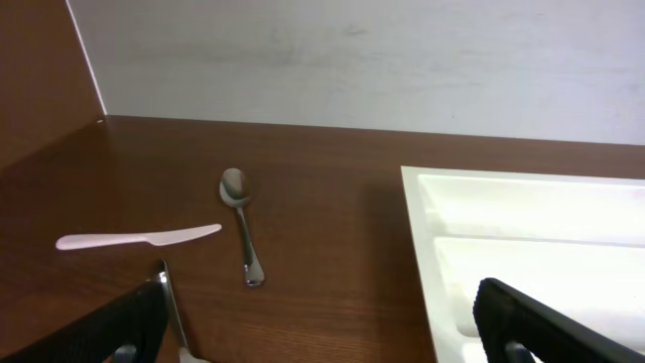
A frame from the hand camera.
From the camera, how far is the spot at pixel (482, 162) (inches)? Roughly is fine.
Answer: 20 inches.
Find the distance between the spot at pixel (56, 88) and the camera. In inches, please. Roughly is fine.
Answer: 24 inches.
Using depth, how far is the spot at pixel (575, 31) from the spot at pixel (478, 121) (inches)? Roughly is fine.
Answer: 7 inches.
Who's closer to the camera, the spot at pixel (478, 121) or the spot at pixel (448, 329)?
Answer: The spot at pixel (448, 329).
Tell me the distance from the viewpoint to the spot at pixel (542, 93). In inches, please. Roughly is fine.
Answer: 21 inches.
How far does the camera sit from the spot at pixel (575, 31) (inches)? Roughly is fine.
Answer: 20 inches.
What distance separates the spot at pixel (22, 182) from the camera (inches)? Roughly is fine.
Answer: 19 inches.
